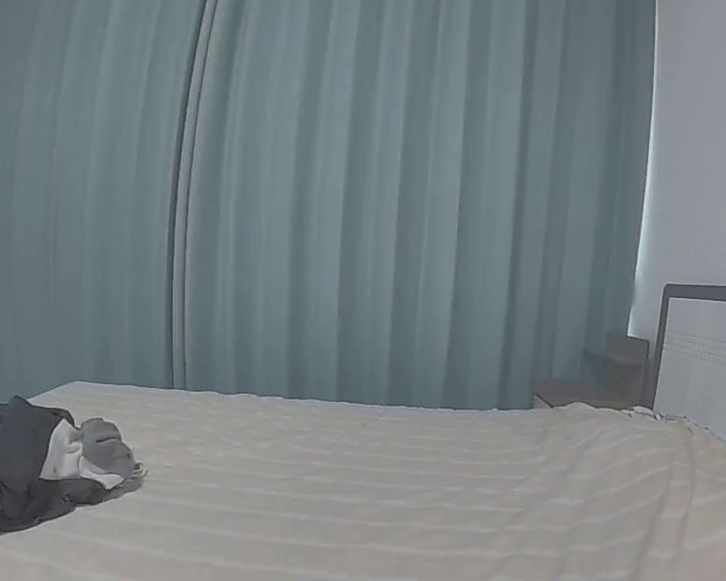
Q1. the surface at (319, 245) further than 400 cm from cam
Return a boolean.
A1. False

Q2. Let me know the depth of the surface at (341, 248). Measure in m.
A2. I'd estimate 1.815 m.

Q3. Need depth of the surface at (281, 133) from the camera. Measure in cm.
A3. 183.0 cm, roughly.

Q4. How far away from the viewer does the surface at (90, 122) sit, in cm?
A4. Around 190.9 cm.

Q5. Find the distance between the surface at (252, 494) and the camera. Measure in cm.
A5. I'd say 80.6 cm.

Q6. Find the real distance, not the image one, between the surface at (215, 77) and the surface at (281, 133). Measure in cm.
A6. About 35.2 cm apart.

